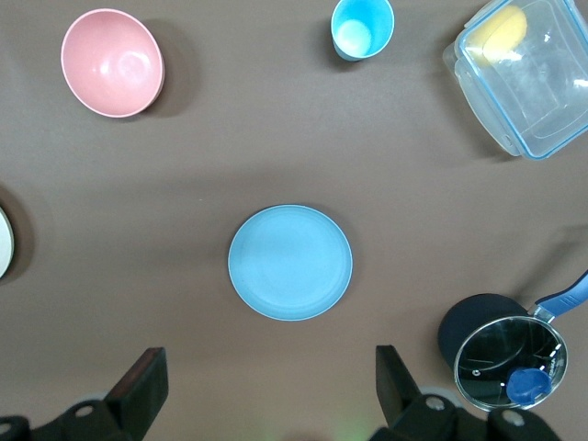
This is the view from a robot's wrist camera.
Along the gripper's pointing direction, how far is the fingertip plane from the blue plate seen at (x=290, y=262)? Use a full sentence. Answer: The remaining forward travel before the fingers are even with the blue plate seen at (x=290, y=262) is 16.7 in.
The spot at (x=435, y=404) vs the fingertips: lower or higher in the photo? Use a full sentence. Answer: The spot at (x=435, y=404) is lower in the photo.
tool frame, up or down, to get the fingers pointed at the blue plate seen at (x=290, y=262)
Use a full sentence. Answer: In the tool frame, the vertical direction toward the blue plate seen at (x=290, y=262) is down.
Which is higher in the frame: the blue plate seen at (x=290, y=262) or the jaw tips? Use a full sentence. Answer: The blue plate seen at (x=290, y=262) is higher in the frame.
